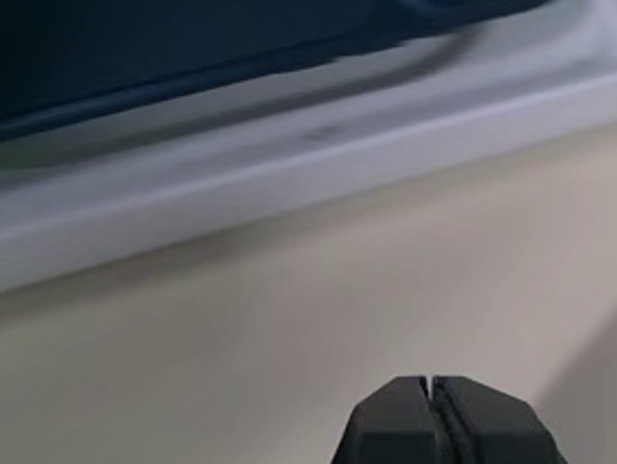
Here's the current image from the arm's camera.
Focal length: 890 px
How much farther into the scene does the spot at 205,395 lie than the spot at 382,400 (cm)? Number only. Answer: 6.9
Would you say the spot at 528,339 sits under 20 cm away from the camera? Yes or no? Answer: Yes.
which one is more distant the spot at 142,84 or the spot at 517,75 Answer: spot at 517,75
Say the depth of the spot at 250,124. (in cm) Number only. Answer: 17.1
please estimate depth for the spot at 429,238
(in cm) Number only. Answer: 17.5
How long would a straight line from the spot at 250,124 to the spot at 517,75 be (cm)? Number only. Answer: 5.9
